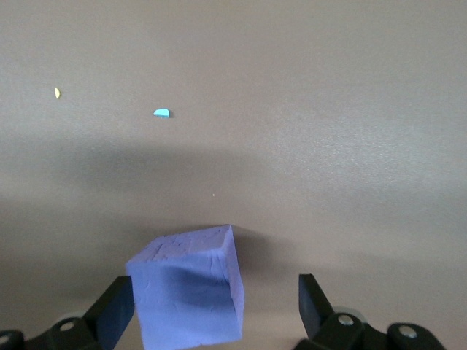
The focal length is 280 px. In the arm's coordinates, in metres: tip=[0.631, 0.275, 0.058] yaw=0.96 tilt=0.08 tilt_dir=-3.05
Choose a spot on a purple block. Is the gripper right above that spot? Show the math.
Purple block: pixel (190, 292)
Going straight down, the gripper lands at: (217, 275)
Gap right in the picture ≈ -0.016 m
Gap up in the picture ≈ -0.011 m
Picture right, in the arm's axes = (cos(yaw), sin(yaw)) = (cos(0.96), sin(0.96)) = (0.574, 0.819)
Picture up, in the arm's axes = (-sin(yaw), cos(yaw)) = (-0.819, 0.574)
Move = gap right · picture right + gap up · picture up = -0.016 · (0.574, 0.819) + (-0.011) · (-0.819, 0.574) = (0.000, -0.019) m
Goal = tip + move = (0.631, 0.275) + (0.000, -0.019) = (0.631, 0.256) m
Distance to move = √(0.000² + (-0.019)²) = 0.019 m
Lined up (within 0.02 m)? 0.019 < 0.02, so yes
